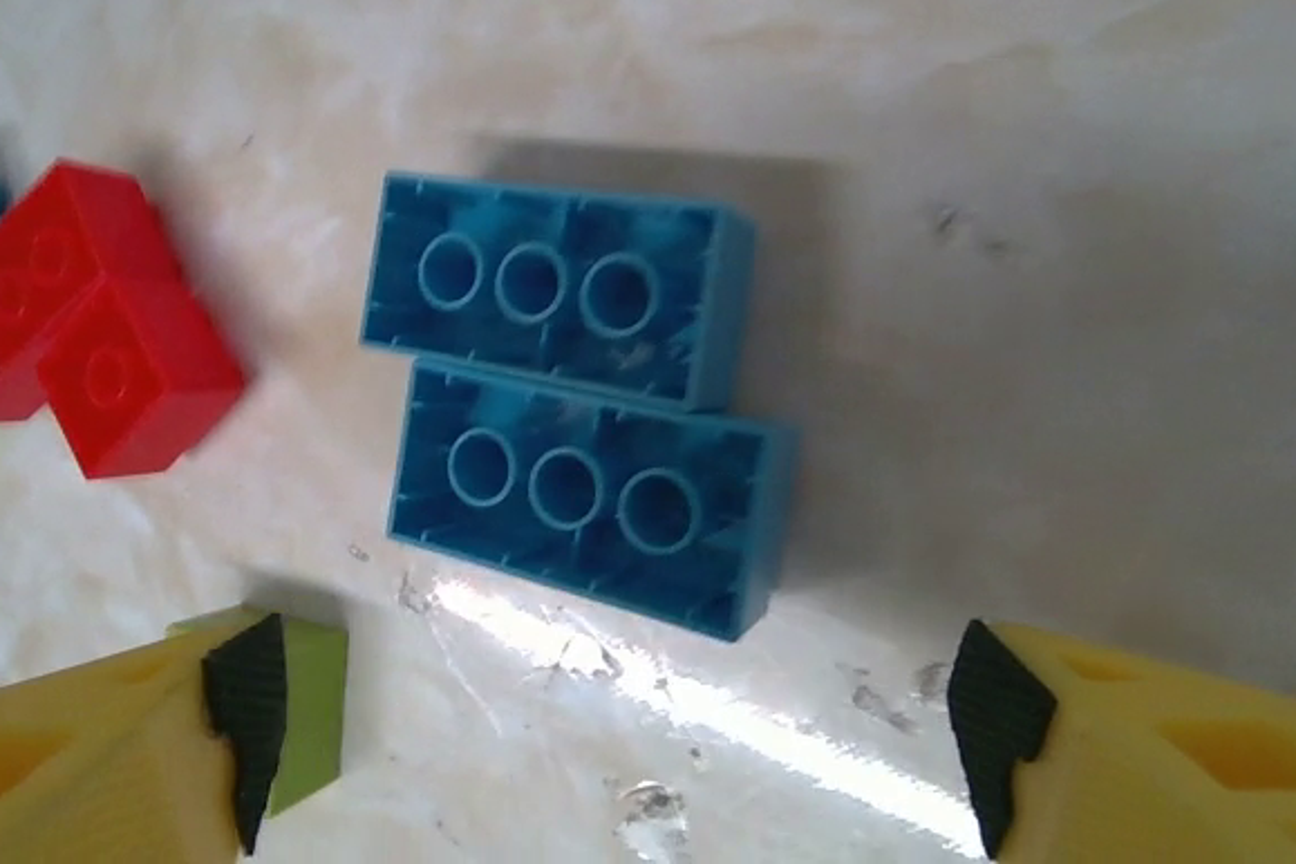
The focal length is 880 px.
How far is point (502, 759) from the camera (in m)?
0.17
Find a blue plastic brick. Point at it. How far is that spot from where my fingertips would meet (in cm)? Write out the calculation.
Where the fingertips would meet: pixel (617, 669), depth ≈ 9.3 cm
Blue plastic brick: pixel (618, 294), depth ≈ 14.4 cm
Ahead = object depth - fingertip depth = 14.4 - 9.3 = 5.1 cm
Right of the fingertips ≈ 0.1 cm
Down from the fingertips ≈ -4.2 cm
Straight-line distance = √(ahead² + right² + down²) = √(5.1² + 0.1² + (-4.2)²) = 6.6 cm
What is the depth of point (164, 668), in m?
0.08
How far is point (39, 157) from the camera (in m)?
0.23
